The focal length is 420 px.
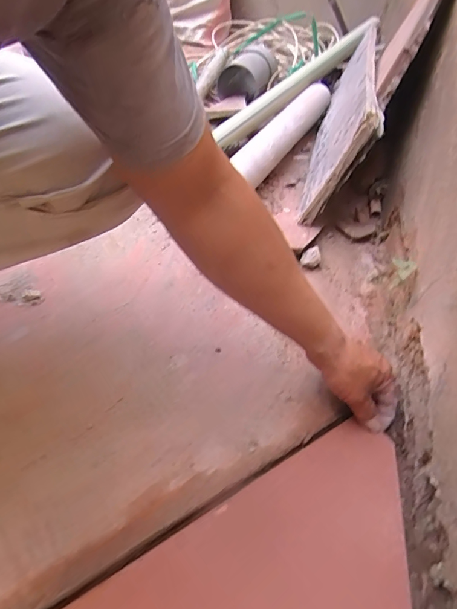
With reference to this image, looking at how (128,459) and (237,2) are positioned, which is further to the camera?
(237,2)

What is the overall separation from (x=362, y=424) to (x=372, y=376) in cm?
7.1

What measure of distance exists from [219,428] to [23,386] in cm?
23.8

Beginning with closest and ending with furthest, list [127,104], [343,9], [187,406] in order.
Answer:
1. [127,104]
2. [187,406]
3. [343,9]

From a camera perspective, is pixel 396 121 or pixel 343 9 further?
pixel 343 9

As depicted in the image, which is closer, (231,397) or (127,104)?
(127,104)

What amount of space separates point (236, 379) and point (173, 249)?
0.889 feet

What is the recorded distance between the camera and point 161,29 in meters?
0.261

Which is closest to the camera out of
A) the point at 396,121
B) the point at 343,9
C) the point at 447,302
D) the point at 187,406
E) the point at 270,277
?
the point at 270,277

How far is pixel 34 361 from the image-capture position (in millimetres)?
524

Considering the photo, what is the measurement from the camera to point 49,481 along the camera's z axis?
42.9 centimetres

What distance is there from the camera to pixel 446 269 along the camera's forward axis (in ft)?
1.529

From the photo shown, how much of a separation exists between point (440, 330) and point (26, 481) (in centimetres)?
45.8

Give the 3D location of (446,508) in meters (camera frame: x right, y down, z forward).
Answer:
(0.189, 0.177, 0.364)

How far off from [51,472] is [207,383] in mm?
195

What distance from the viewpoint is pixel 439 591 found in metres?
0.365

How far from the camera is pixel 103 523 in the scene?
40.7 centimetres

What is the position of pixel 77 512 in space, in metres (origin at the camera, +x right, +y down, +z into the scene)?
(-0.149, 0.205, 0.413)

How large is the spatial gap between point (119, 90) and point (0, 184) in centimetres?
18.2

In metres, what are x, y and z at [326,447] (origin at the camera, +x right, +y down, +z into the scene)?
(0.115, 0.167, 0.491)

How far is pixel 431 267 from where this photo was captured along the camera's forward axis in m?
0.508

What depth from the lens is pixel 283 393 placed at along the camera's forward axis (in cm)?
52.2

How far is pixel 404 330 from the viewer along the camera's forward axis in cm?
55.7
